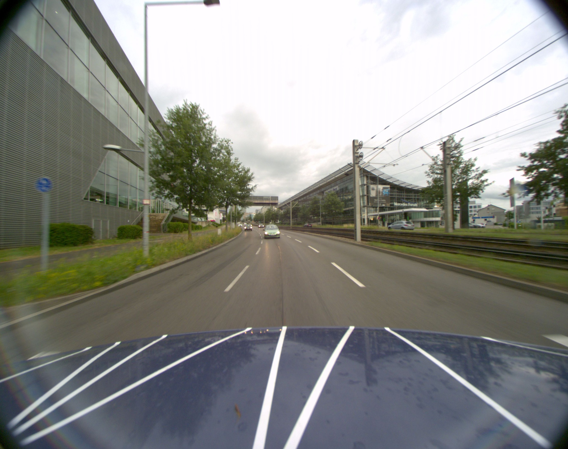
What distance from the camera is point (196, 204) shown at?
44.3 ft

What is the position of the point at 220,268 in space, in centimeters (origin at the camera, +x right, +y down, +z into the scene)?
(-264, 169, 811)

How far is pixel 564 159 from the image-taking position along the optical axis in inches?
688

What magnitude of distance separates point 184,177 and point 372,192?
6748 centimetres

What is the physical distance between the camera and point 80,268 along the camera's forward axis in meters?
6.04

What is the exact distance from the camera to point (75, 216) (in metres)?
16.6

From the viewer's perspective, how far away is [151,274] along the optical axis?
705 cm

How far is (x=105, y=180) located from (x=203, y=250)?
1714 centimetres

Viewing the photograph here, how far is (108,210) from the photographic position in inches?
830

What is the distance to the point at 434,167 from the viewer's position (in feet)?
94.1

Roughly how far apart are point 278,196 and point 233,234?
27944 mm

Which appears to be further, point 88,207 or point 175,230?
point 175,230

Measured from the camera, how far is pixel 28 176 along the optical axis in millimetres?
12703

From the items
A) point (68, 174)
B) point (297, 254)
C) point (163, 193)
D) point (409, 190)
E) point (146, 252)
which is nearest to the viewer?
point (146, 252)

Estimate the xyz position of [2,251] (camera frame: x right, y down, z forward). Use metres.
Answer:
(-15.91, 1.41, 11.24)

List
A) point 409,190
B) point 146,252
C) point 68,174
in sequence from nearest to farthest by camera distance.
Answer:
point 146,252 < point 68,174 < point 409,190

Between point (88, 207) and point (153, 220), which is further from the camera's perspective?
point (153, 220)

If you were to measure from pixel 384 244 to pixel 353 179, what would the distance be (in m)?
5.22

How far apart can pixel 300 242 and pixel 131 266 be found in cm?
1228

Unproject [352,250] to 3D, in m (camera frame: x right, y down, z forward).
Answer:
(3.90, 1.35, 11.50)

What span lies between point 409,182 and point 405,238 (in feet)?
206

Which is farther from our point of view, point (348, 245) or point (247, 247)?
point (247, 247)

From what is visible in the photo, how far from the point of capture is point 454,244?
11892 millimetres
